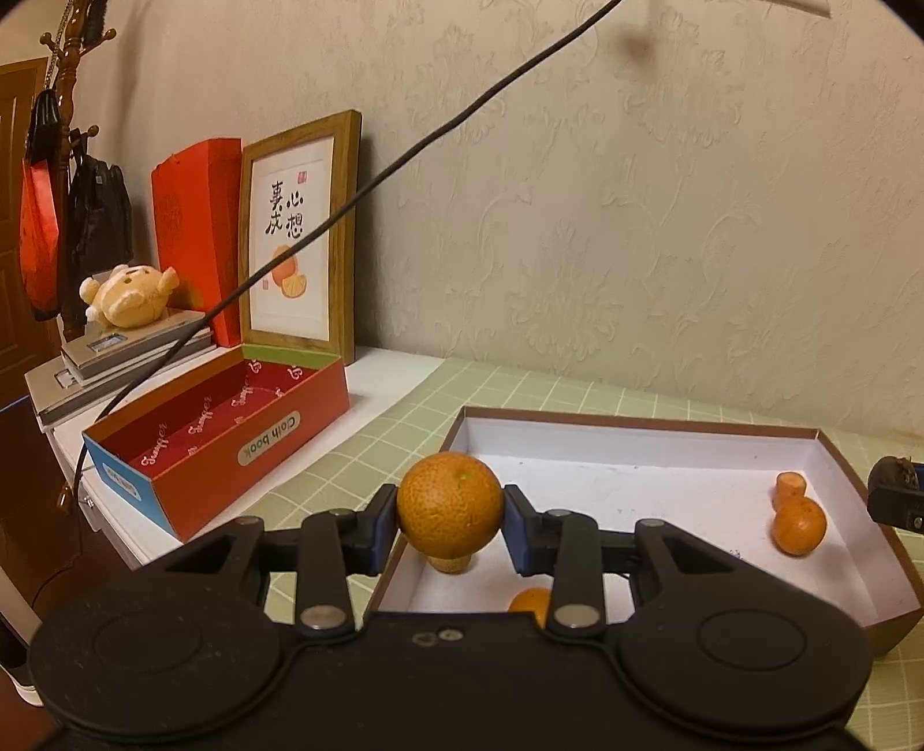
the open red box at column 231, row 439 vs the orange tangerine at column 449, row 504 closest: the orange tangerine
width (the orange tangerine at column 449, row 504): 1.4 inches
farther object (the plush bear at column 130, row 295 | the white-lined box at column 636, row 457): the plush bear
